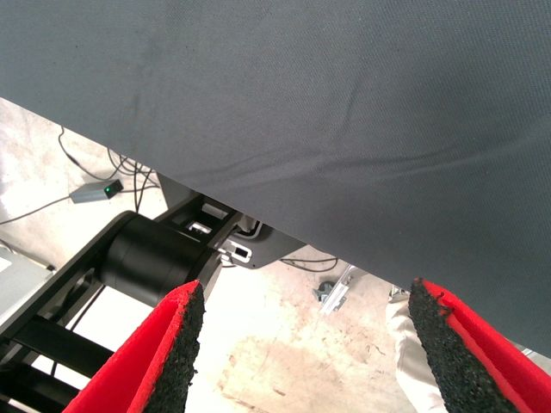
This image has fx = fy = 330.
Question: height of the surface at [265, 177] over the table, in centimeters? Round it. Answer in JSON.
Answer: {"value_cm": 0}

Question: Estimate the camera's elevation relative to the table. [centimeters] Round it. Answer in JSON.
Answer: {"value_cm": 18}

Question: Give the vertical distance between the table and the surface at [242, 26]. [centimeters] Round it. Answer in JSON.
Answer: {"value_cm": 0}

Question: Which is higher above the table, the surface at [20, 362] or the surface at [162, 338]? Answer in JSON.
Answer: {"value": "surface at [162, 338]"}

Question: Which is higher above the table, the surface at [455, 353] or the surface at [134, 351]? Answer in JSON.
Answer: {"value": "surface at [134, 351]"}

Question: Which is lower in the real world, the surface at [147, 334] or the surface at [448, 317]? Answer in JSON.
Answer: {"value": "surface at [448, 317]"}

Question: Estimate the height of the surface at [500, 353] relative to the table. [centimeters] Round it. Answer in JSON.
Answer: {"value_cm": 13}

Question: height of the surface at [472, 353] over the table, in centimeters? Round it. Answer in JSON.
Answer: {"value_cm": 12}

